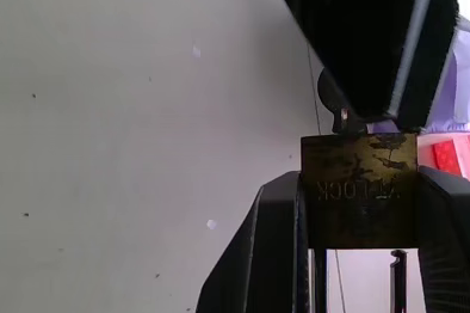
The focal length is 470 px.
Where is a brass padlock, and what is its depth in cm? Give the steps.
Location: (358, 177)
Edge pixels: (359, 135), (359, 247)
Span in the image = 247 − 135 = 112 px
Real span ≈ 2.3 cm
Depth = focal length × real span ÷ span in the image = 470 × 2.3 ÷ 112 = 9.7 cm
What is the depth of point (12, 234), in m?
0.186
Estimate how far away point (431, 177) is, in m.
0.091
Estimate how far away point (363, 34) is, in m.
0.068
